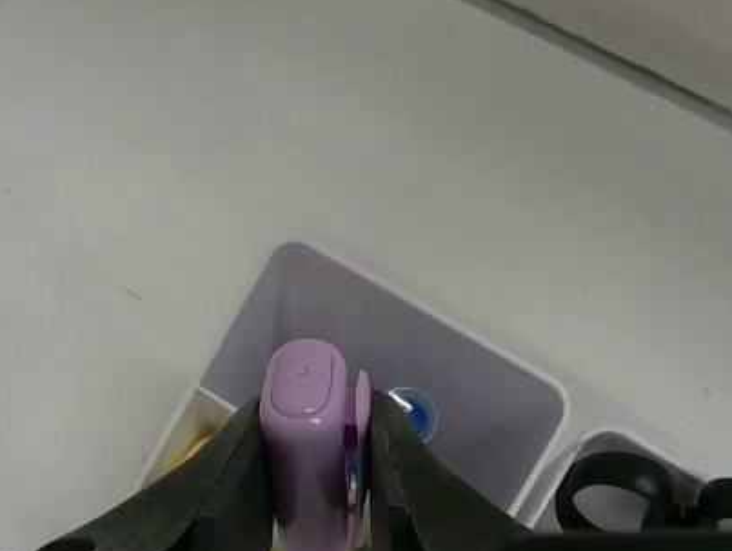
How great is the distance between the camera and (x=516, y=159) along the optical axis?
398mm

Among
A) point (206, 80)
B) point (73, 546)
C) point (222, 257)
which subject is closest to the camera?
point (73, 546)

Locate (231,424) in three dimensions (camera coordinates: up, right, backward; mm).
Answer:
(-26, -23, -123)

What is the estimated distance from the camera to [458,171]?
39.0cm

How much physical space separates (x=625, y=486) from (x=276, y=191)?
0.247 m

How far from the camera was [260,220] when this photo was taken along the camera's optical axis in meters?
0.365

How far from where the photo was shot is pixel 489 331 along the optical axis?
0.345 m

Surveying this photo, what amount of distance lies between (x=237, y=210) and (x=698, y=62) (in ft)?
0.933

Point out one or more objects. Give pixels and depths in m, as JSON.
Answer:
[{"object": "upright pink marker", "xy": [313, 542], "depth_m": 0.133}]

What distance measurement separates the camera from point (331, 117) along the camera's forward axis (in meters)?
0.401

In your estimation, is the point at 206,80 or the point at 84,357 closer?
the point at 84,357

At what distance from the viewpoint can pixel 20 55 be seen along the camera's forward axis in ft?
1.335

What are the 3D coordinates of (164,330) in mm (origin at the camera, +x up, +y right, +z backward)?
(-26, -94, -333)

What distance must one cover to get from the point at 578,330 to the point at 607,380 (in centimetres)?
2.8

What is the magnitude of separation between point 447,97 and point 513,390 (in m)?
0.253

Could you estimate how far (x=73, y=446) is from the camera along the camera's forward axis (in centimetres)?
30.2

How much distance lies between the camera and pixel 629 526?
0.195m
